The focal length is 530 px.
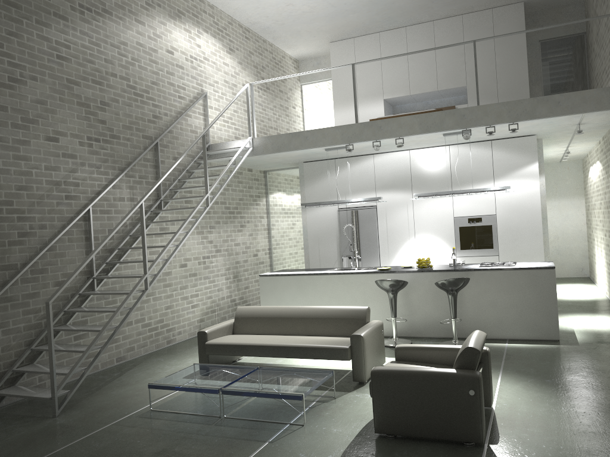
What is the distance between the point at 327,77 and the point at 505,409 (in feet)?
33.6

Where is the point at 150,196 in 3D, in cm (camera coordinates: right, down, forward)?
(-233, -48, 797)

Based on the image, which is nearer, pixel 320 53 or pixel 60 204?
pixel 60 204

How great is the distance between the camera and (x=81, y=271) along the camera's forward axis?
6682mm

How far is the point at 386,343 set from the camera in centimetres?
726

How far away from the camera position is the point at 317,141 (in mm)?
8624

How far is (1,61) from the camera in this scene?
19.1 feet

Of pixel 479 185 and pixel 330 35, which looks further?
pixel 330 35

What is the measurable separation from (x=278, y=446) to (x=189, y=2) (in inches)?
309

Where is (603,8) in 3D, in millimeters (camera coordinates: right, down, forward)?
(4801, -3544, 8507)

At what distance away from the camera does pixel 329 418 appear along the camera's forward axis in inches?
183

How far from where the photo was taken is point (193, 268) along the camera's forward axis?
29.1 feet

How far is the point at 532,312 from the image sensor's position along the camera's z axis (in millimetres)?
7028

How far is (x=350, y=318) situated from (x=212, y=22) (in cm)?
652

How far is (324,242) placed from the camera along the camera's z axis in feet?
33.5

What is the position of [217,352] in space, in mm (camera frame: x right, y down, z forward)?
(-1028, 1453, 6179)

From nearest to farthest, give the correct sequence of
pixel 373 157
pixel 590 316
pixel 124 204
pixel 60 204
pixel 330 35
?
1. pixel 60 204
2. pixel 124 204
3. pixel 590 316
4. pixel 373 157
5. pixel 330 35

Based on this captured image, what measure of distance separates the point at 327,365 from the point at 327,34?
8.07 m

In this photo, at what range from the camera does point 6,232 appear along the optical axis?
5.77 m

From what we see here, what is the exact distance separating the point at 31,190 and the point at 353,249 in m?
5.67

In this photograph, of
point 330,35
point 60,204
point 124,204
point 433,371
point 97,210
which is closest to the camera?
point 433,371

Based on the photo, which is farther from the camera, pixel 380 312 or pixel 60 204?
pixel 380 312

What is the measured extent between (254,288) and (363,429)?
656 cm
